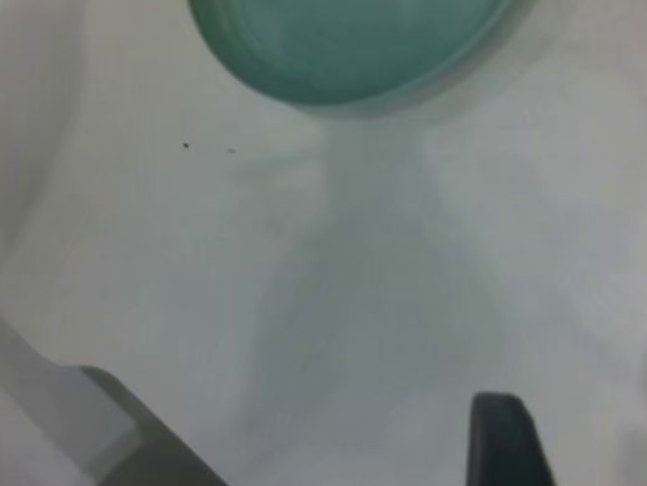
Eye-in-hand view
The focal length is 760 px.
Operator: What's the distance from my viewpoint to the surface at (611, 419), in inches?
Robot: 11.9 in, roughly.
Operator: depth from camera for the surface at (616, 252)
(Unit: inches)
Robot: The depth is 12.1 in.
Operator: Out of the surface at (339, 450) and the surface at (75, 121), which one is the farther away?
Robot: The surface at (75, 121), by depth.
